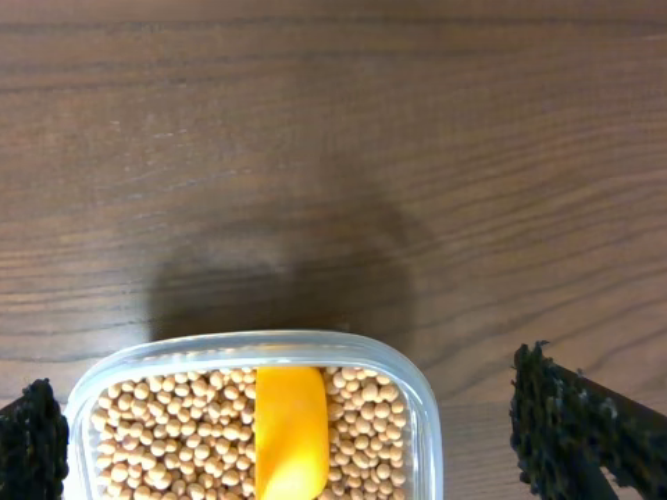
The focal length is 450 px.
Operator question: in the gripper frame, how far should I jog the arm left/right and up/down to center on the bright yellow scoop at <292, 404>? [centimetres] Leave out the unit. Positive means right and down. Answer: 0.9, 6.6
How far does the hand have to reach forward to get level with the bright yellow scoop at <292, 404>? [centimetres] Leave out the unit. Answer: 7.2
